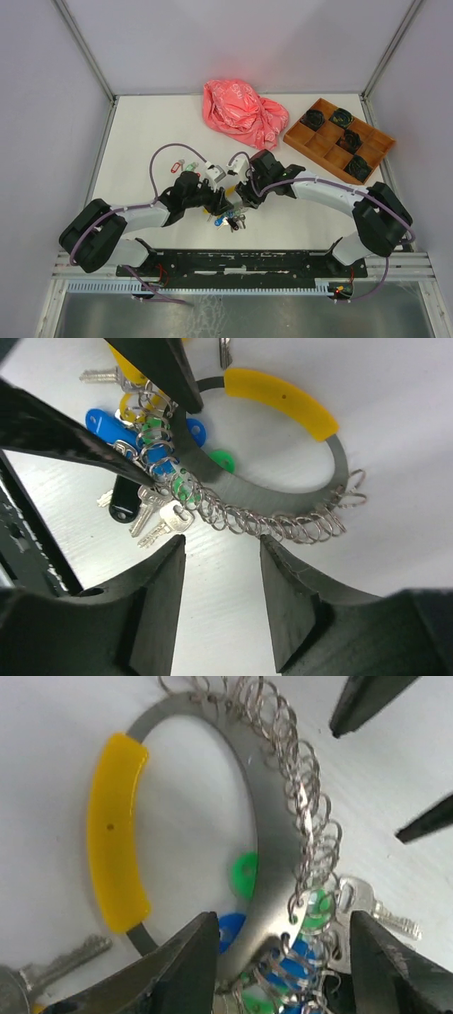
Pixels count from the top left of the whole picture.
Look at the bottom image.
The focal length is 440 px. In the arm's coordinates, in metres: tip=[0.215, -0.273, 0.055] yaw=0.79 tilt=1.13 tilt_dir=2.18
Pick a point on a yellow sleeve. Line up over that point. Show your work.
Yellow sleeve: pixel (115, 831)
Spot straight below the gripper: (249, 929)
Error right in the image ≈ -0.056 m
Error up in the image ≈ 0.037 m
Image right, in the arm's axes = (cos(yaw), sin(yaw)) = (cos(0.79), sin(0.79)) = (0.704, 0.710)
Image up, in the arm's axes = (-sin(yaw), cos(yaw)) = (-0.710, 0.704)
Move = error right × image right + error up × image up = -0.056 × (0.704, 0.710) + 0.037 × (-0.710, 0.704) = (-0.066, -0.014) m
Target = tip + move = (0.215, -0.273) + (-0.066, -0.014) = (0.149, -0.287) m
Length of the move = √((-0.066)² + (-0.014)²) = 0.067 m
Lined up before the move (within 0.02 m)? 0.067 ≥ 0.02, so no
